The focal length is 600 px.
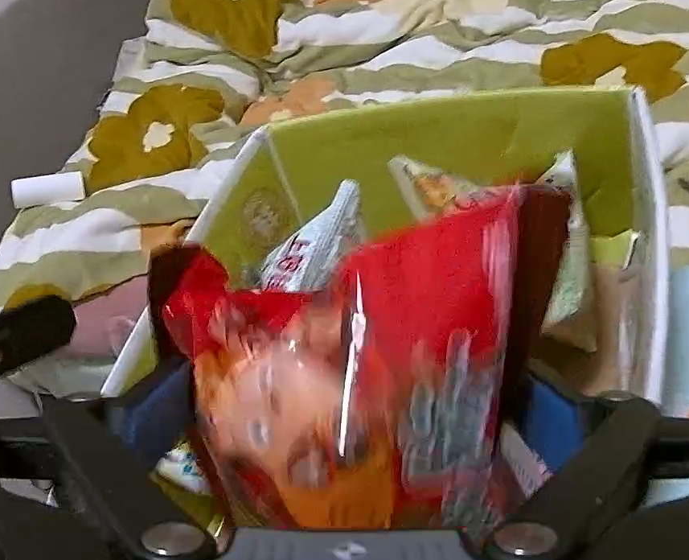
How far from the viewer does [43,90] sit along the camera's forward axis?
1141 mm

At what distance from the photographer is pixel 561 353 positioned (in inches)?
12.82

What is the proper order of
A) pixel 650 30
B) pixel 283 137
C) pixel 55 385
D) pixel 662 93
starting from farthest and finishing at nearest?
pixel 55 385 → pixel 650 30 → pixel 662 93 → pixel 283 137

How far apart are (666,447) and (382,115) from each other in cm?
30.6

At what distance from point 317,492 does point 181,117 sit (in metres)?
1.013

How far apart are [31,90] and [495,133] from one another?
44.54 inches

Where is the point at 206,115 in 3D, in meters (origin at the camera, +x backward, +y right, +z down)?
(-1.000, -0.242, -0.284)

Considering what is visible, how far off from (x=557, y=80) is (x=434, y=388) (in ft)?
2.588

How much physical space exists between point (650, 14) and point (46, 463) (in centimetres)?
95.4

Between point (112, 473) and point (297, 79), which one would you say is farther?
point (297, 79)

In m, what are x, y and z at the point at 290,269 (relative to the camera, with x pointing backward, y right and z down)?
(-0.329, -0.030, -0.005)

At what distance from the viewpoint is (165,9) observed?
1115mm

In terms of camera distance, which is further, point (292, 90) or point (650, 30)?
point (292, 90)

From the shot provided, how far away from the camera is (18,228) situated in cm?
92.3

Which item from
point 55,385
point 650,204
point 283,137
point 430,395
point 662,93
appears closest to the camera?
point 430,395

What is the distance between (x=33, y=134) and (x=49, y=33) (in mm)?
253

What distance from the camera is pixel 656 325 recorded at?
20.2 cm

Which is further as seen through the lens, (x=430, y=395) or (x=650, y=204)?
(x=650, y=204)

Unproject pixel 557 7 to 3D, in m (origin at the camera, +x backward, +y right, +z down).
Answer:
(-0.893, 0.362, -0.454)

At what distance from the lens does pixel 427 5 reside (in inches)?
38.14

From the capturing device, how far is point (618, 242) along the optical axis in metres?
0.343

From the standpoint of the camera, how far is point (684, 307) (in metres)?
0.323

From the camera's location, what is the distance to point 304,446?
0.117 m
